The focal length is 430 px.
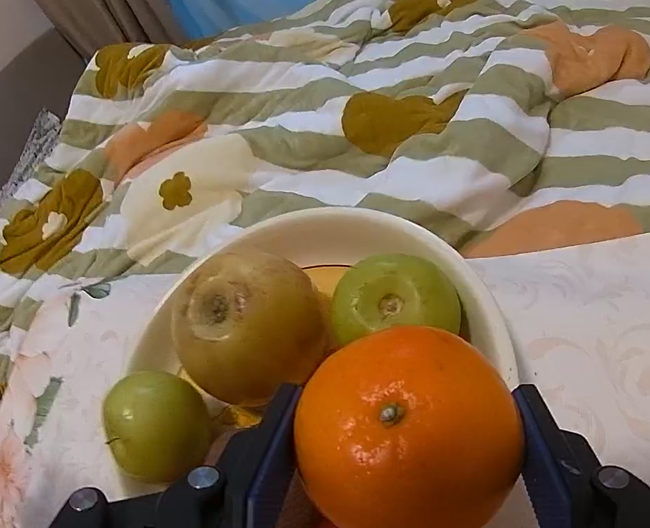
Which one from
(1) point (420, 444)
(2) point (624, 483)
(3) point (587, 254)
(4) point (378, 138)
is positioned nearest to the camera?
(2) point (624, 483)

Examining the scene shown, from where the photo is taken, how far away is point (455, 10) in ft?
2.482

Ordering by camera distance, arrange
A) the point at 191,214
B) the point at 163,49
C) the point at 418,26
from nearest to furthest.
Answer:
the point at 191,214, the point at 418,26, the point at 163,49

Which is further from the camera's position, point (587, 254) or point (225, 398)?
point (587, 254)

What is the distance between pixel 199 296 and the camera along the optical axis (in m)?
0.176

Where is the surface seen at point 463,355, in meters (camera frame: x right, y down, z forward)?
(0.032, 0.021, 0.095)

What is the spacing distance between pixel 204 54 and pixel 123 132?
9.64 inches

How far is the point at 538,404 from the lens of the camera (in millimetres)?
90

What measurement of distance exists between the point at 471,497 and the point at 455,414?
0.064 ft

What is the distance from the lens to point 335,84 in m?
0.664

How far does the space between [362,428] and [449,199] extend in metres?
0.360

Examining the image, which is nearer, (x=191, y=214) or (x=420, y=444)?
(x=420, y=444)

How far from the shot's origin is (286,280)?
0.180 m

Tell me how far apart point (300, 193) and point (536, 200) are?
31.3 centimetres

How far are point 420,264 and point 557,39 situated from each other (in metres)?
0.623

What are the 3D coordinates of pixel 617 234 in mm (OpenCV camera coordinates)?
(265, -31, 326)

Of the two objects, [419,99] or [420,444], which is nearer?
[420,444]

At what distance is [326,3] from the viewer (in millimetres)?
961

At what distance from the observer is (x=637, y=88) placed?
1.601 ft

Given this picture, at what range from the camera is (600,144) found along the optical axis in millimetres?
460

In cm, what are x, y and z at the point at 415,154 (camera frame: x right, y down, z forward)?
(10.1, -12.7, 47.2)

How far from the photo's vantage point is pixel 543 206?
408 mm

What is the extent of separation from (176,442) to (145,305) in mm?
153
